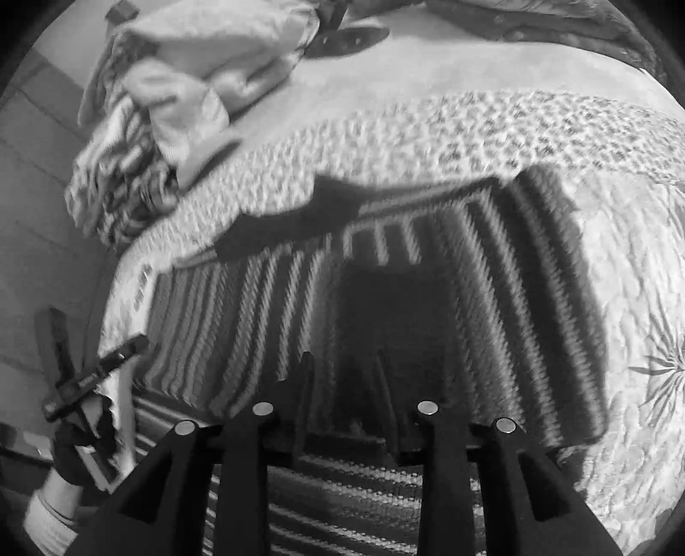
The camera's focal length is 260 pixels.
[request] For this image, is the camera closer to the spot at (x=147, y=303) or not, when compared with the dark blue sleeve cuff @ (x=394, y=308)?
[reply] no
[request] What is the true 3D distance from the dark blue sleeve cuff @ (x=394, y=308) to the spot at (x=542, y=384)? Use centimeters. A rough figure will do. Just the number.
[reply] 10
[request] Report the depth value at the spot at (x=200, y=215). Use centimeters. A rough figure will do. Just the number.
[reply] 37
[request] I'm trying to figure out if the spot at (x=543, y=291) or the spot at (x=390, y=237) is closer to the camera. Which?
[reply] spot at (x=543, y=291)
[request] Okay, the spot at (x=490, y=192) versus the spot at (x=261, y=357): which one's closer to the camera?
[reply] spot at (x=490, y=192)
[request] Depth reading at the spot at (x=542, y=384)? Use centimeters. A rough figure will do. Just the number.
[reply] 10
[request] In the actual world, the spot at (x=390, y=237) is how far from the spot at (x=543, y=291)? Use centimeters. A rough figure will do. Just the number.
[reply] 11
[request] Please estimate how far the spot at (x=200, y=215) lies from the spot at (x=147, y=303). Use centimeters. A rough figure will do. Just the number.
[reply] 18
